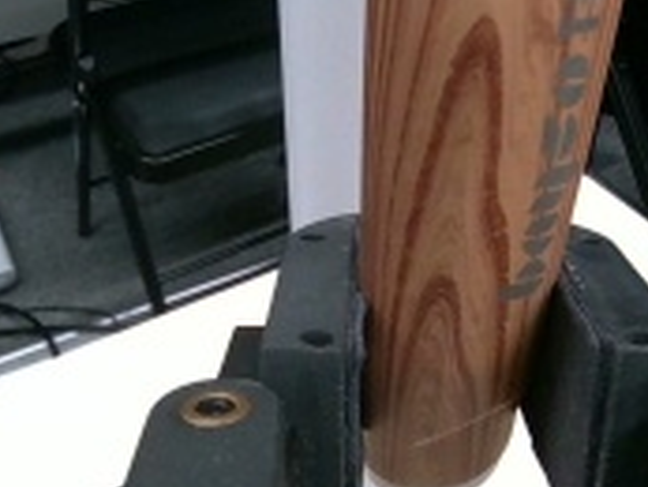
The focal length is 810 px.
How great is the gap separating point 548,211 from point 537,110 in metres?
0.012

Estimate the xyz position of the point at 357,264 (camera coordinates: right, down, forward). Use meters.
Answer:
(0.004, 0.003, 0.096)

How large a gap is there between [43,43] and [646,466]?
2.107 m

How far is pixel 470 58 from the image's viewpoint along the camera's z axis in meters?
0.074

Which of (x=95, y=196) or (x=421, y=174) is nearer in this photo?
(x=421, y=174)

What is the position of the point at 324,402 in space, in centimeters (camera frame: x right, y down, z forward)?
(0.0, 1.6, 8.2)

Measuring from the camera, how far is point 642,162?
1.519 m

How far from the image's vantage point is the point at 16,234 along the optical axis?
159.1cm

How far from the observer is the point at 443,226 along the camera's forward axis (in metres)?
0.083

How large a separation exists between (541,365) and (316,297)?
28 mm

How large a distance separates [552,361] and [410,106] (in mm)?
35

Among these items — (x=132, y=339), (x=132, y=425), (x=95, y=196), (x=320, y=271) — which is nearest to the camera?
(x=320, y=271)

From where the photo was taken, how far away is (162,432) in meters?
0.072

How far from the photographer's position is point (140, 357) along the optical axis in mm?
511

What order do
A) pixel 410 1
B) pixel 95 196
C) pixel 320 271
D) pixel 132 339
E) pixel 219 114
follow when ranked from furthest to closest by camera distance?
pixel 95 196 > pixel 219 114 > pixel 132 339 > pixel 320 271 > pixel 410 1

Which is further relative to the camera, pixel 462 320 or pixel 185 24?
pixel 185 24

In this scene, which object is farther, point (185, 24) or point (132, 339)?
point (185, 24)

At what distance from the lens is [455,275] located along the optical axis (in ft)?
0.280

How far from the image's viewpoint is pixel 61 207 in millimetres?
1648

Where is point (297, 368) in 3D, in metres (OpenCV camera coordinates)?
(-0.002, 0.013, 0.082)

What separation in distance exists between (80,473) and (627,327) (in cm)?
41.9

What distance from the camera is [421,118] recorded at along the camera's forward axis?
0.078 m

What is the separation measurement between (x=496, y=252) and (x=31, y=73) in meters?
2.129
